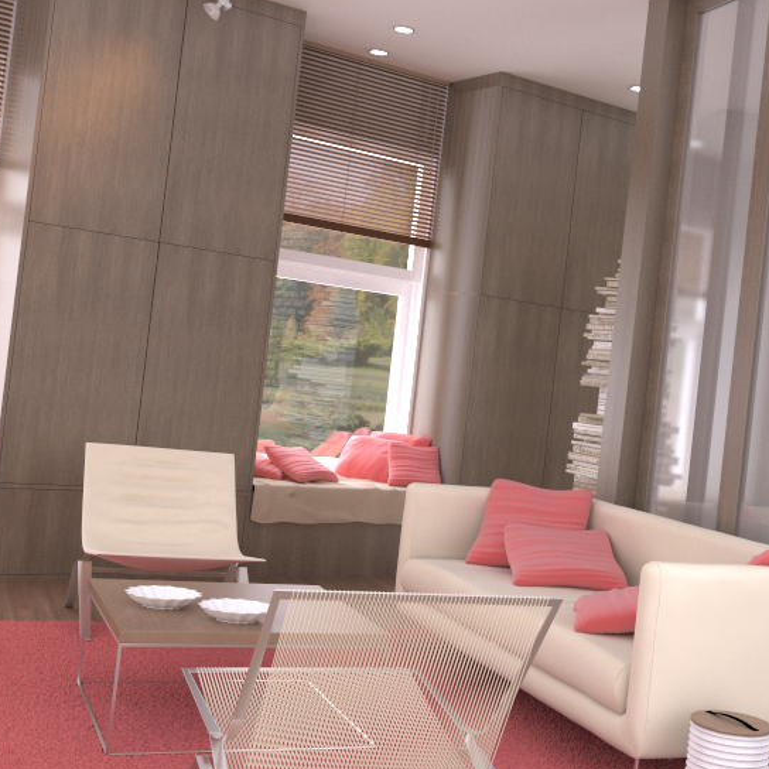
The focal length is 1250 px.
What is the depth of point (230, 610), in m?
4.04
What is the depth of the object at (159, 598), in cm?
415.4
